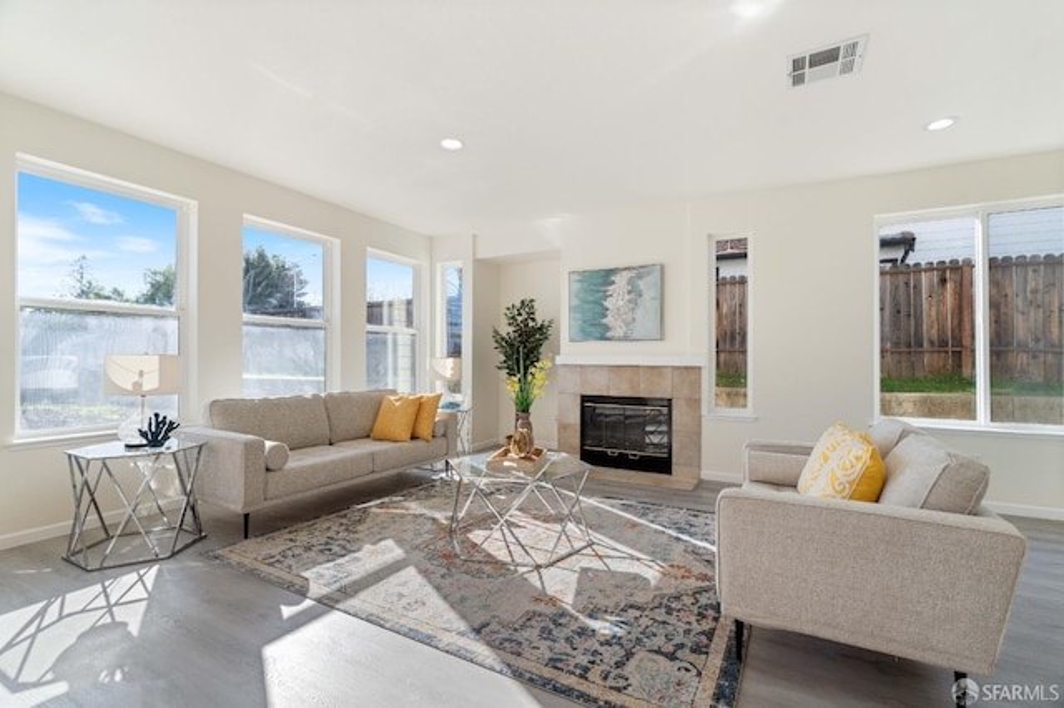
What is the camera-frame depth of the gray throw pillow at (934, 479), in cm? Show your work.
Opposite edges: (885, 465), (989, 478)
Physical size across the line of sight ≈ 36.3 cm
Size in pixels = sqrt((989 - 885)^2 + (478 - 465)^2) = 105 px
Focal length ≈ 500 px
Depth = focal length * physical size / size in pixels = 500 * 36.3 / 105 = 172.9 cm
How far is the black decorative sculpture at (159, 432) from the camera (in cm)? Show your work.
Opposite edges: (170, 418), (146, 446)
Physical size across the line of sight ≈ 23.6 cm
Size in pixels = sqrt((170 - 146)^2 + (446 - 418)^2) = 37 px
Depth = focal length * physical size / size in pixels = 500 * 23.6 / 37 = 318.9 cm
